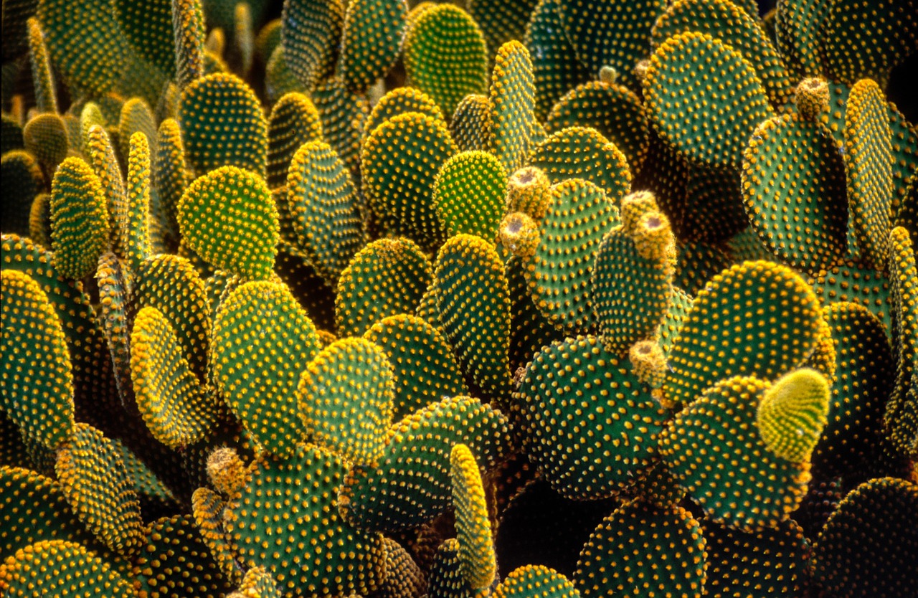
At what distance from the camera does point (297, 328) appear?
Around 772 millimeters
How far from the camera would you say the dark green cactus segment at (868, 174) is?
Around 825 millimeters
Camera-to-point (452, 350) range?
Around 816 millimeters
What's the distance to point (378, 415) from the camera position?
Around 744 millimeters
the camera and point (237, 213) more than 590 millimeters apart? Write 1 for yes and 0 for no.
1
